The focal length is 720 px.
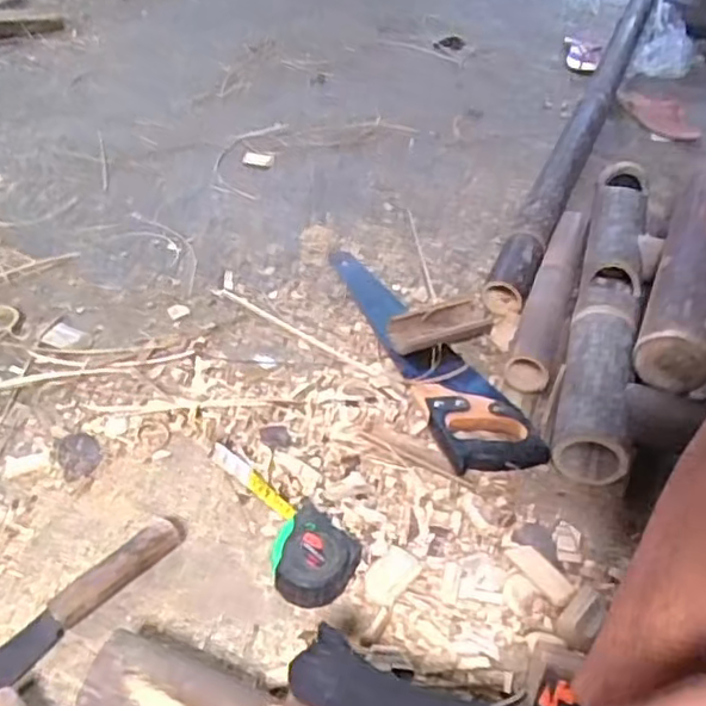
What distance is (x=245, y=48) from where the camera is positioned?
4.879 ft

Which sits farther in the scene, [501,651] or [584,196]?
[584,196]

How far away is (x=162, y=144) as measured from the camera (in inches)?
49.25

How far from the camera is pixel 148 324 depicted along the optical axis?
942 millimetres

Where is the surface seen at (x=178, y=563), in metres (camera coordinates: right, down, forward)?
(-0.170, 0.204, 0.704)

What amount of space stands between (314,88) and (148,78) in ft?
1.091

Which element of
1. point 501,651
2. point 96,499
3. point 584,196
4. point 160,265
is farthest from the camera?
point 584,196

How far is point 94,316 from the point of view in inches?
37.08

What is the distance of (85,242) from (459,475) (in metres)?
0.643

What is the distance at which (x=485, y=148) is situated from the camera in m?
1.382

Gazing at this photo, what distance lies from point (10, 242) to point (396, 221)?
1.957ft

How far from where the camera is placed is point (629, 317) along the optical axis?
0.941 meters

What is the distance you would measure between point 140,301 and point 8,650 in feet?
1.596

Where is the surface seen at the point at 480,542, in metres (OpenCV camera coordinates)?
(0.128, 0.192, 0.757)

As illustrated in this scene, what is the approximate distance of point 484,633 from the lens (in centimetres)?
68.7

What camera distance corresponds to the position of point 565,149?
4.115 ft

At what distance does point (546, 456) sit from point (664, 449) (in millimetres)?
140

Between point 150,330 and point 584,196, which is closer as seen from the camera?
point 150,330

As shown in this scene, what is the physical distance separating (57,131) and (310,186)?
46.6 centimetres

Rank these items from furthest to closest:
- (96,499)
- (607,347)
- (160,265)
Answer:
1. (160,265)
2. (607,347)
3. (96,499)

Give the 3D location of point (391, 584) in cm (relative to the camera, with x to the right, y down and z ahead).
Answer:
(3.6, 22.3, 71.1)

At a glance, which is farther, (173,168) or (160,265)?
(173,168)

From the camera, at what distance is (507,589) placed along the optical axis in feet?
2.353
